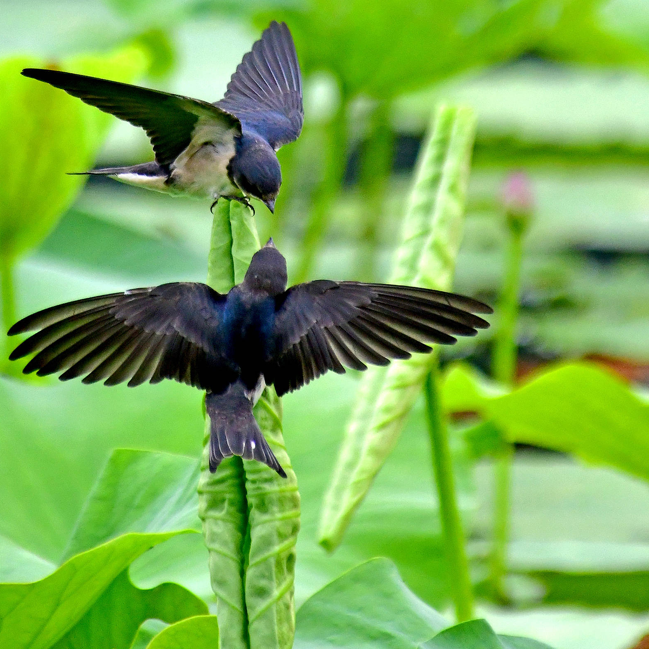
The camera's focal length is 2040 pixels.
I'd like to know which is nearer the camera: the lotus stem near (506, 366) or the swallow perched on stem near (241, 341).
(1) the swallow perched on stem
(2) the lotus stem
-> 1
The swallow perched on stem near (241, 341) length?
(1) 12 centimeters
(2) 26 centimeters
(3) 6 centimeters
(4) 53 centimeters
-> 2
